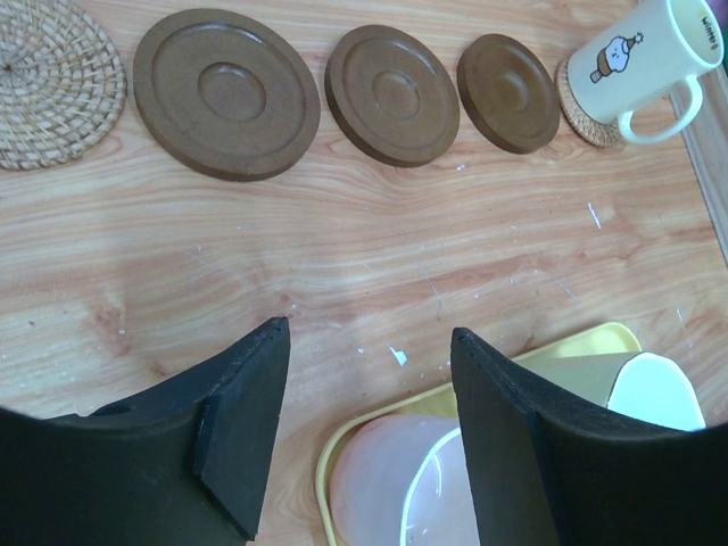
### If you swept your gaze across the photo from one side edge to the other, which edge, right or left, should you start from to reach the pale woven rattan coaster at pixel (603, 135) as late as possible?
left

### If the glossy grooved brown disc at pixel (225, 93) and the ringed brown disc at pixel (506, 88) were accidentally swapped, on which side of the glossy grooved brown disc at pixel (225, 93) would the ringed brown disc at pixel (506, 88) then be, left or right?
left

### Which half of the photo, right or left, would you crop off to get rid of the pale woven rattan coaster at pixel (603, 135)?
right

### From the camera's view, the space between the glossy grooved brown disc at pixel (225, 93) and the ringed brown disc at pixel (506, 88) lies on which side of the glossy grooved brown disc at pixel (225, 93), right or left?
right

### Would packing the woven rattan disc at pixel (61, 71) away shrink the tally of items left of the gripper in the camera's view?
yes

